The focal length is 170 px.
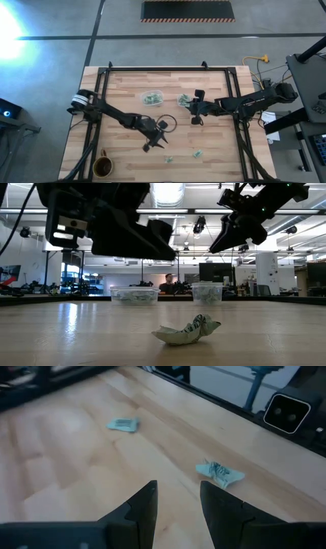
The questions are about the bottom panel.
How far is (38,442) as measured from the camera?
27.8 cm

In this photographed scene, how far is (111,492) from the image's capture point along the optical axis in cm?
20.0

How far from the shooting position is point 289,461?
0.657 ft

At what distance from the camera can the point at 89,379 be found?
411 millimetres

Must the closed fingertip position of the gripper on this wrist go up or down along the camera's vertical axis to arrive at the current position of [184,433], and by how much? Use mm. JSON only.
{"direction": "up", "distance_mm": 57}

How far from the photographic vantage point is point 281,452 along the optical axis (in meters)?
0.210

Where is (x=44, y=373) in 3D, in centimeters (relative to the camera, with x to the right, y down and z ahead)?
(-26.7, -19.0, 36.2)

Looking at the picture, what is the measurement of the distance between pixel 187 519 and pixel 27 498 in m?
0.202

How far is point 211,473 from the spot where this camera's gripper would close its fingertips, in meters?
0.091

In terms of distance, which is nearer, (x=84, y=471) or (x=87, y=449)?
(x=84, y=471)

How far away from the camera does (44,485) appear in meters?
0.218

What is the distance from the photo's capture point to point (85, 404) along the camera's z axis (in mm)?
339

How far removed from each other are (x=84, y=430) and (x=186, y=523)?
0.229 m

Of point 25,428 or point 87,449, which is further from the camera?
point 25,428

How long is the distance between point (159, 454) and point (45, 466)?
17.0 cm

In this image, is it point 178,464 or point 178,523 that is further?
point 178,464

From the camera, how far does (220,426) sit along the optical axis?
0.828 ft

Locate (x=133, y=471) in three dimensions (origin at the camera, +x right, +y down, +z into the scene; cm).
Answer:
(-4.0, 1.6, 21.6)

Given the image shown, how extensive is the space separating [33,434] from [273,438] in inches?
15.41

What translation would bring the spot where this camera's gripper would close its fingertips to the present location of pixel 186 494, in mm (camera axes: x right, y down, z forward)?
(15, 21, 79)

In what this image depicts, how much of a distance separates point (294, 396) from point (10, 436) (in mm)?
447

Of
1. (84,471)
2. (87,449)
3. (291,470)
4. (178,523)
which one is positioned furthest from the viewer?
(87,449)

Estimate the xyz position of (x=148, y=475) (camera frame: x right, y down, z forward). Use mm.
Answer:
(-20, 21, 210)

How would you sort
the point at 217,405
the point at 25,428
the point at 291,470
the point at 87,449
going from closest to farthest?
the point at 291,470 → the point at 87,449 → the point at 217,405 → the point at 25,428

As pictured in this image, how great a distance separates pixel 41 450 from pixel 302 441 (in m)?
0.381

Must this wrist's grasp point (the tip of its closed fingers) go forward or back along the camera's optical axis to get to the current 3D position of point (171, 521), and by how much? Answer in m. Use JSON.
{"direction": "forward", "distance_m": 0.060}

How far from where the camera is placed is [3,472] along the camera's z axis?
241mm
